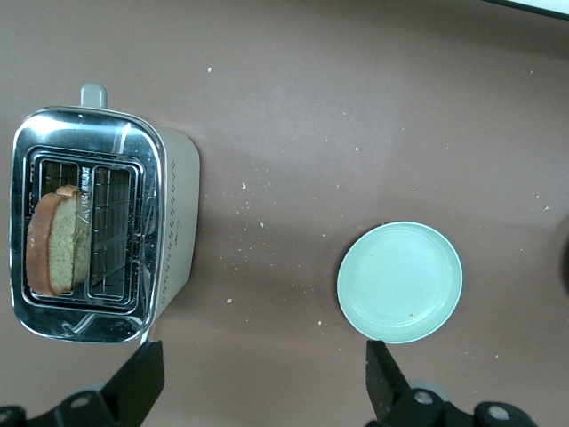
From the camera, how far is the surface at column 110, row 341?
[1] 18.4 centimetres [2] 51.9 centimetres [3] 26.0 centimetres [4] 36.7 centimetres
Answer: [4]
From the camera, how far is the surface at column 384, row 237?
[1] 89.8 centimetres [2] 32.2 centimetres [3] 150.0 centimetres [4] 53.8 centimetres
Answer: [4]
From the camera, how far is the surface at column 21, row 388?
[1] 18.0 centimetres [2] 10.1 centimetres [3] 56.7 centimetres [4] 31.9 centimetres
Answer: [3]
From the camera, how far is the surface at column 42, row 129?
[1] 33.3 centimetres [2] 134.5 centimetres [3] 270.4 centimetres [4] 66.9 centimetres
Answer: [1]
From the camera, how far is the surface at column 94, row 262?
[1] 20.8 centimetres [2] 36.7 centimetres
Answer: [2]
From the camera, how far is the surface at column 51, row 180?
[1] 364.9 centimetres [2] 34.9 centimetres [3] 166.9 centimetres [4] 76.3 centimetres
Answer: [2]
